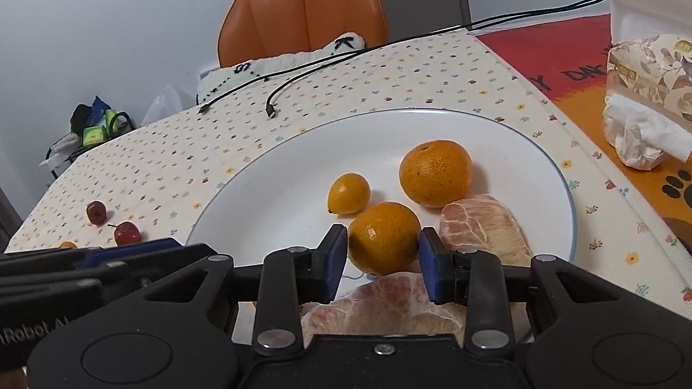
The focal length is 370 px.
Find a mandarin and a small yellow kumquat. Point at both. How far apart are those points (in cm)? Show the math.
Mandarin: at (435, 172), depth ≈ 19.6 cm
Small yellow kumquat: at (348, 193), depth ≈ 21.8 cm
Gap across the image ≈ 5.1 cm
Depth gap = 21.8 − 19.6 = 2.2 cm
Total distance = √(gap across the image² + depth gap²) = √(5.1² + 2.2²) = 5.6 cm
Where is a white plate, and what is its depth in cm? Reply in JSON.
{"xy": [276, 195], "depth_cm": 23.6}
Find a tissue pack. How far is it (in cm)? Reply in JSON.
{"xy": [677, 83], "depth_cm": 20.2}
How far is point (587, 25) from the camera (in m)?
0.457
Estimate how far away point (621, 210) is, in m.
0.174
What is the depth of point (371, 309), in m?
0.143
